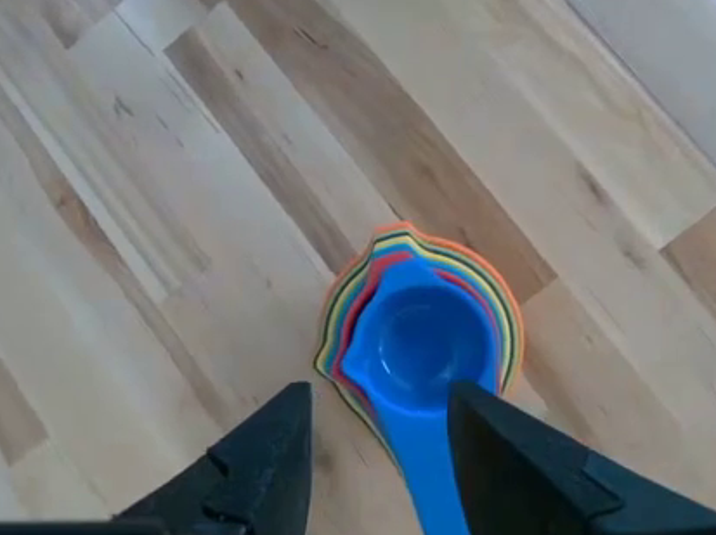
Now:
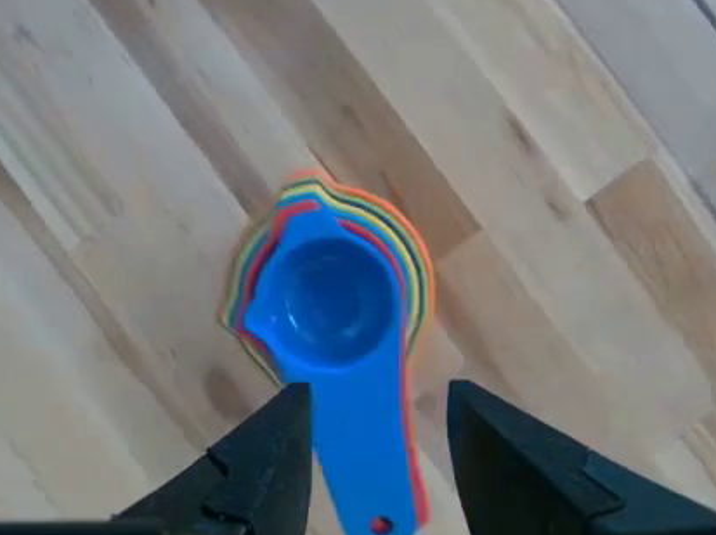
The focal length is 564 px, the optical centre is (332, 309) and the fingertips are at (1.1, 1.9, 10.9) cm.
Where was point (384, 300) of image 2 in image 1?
[477, 346]
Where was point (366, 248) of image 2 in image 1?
[461, 295]
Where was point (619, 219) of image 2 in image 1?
[696, 265]
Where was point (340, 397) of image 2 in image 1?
[434, 442]
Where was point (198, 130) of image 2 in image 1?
[282, 191]
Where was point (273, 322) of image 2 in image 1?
[367, 369]
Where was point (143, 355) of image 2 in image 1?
[225, 402]
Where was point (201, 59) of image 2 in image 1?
[286, 126]
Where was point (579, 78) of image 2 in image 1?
[648, 132]
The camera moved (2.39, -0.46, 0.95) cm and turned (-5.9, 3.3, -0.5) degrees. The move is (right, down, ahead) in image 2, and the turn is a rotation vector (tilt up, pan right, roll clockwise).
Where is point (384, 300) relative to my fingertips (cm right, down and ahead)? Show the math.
In image 1: (477, 346)
Lens distortion: small
With the camera's turn undone = (477, 346) rotated by (5.9, -3.3, 0.5) degrees = (443, 289)
Parallax in x = 443 - 384 = 59 px
Pixels from centre = 443 - 332 = 111 px
Depth = (focal length × move right - pixels from centre × move ahead) / parallax = (564 × 2.39 - 111 × 0.95) / 59 = (1347.96 - 105.45) / 59 = 1242.51 / 59 = 21.1 cm
Right of the camera = (x - centre x) × depth / focal length = (384 - 332) × 21.1 / 564 = 1.9 cm
Down from the camera = (y - centre y) × depth / focal length = (300 - 309) × 21.1 / 564 = -0.3 cm
From the fingertips = (right, down, depth) - fingertips = (1.9, -0.3, 21.1) - (1.1, 1.9, 10.9) = (0.8, -2.2, 10.2) cm
Between the fingers? no
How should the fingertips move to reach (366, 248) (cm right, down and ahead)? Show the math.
In image 1: (461, 295)
Lens distortion: small
With the camera's turn undone = (461, 295) rotated by (5.9, -3.3, 0.5) degrees = (428, 238)
Parallax in x = 428 - 366 = 62 px
Pixels from centre = 428 - 332 = 96 px
Depth = (focal length × move right - pixels from centre × move ahead) / parallax = (564 × 2.39 - 96 × 0.95) / 62 = (1347.96 - 91.2) / 62 = 1256.76 / 62 = 20.3 cm
Right of the camera = (x - centre x) × depth / focal length = (366 - 332) × 20.3 / 564 = 1.2 cm
Down from the camera = (y - centre y) × depth / focal length = (248 - 309) × 20.3 / 564 = -2.2 cm
From the fingertips = (right, down, depth) - fingertips = (1.2, -2.2, 20.3) - (1.1, 1.9, 10.9) = (0.1, -4.1, 9.4) cm
Between the fingers? no
